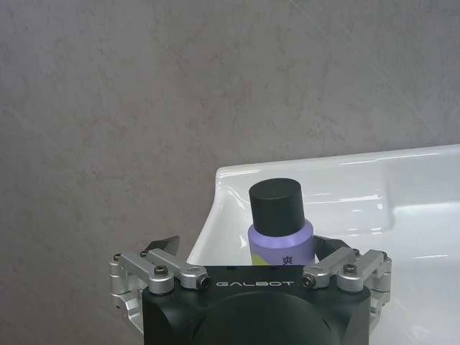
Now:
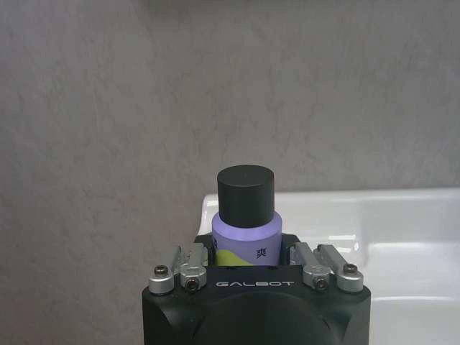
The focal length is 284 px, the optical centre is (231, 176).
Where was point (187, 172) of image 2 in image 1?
[197, 145]
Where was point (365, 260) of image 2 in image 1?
[391, 223]
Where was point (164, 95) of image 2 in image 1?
[169, 65]
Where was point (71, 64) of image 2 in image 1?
[73, 40]
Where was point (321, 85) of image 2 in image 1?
[334, 39]
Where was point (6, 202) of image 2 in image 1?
[19, 191]
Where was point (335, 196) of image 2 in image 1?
[355, 158]
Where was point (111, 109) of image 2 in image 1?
[116, 85]
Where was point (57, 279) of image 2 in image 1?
[74, 267]
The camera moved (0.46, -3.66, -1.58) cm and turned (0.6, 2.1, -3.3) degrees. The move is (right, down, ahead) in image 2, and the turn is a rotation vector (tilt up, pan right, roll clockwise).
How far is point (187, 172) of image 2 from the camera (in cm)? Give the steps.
Same point in image 1: (197, 145)
Lens distortion: small
Corrected for the turn = (197, 145) rotated by (-0.6, -2.1, 3.3) degrees = (188, 146)
Disparity in y = 146 - 172 = -26 px
Pixels from centre = 146 - 176 = -30 px
Depth = (focal length · move down - pixels from centre · move ahead) / disparity = (284 · (-3.66) - (-30) · (-1.58)) / (-26) = (-1039.44 - 47.4) / (-26) = -1086.84 / (-26) = 41.8 cm
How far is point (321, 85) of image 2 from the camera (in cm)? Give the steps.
Same point in image 1: (334, 39)
Lens distortion: small
Corrected for the turn = (334, 39) rotated by (-0.6, -2.1, 3.3) degrees = (329, 50)
Disparity in y = 50 - 85 = -35 px
Pixels from centre = 50 - 176 = -126 px
Depth = (focal length · move down - pixels from centre · move ahead) / disparity = (284 · (-3.66) - (-126) · (-1.58)) / (-35) = (-1039.44 - 199.08) / (-35) = -1238.52 / (-35) = 35.4 cm
